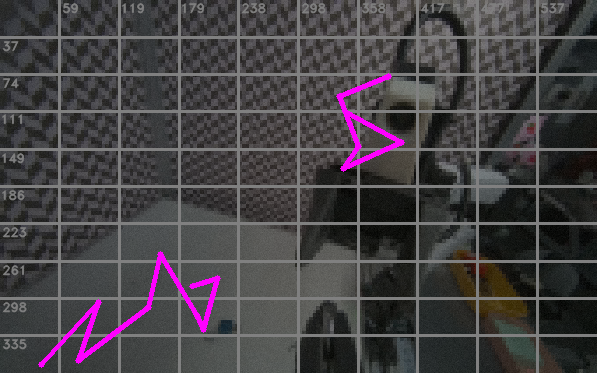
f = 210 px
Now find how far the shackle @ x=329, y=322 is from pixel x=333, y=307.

8 mm

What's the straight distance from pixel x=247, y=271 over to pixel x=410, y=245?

518 mm

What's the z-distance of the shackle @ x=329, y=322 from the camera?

83 mm

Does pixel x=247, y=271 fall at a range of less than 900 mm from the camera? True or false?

true

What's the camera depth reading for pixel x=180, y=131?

679 mm

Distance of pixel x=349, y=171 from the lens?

187 mm

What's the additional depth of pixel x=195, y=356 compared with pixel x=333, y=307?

304 mm

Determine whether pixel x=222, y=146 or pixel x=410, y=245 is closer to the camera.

pixel x=410, y=245

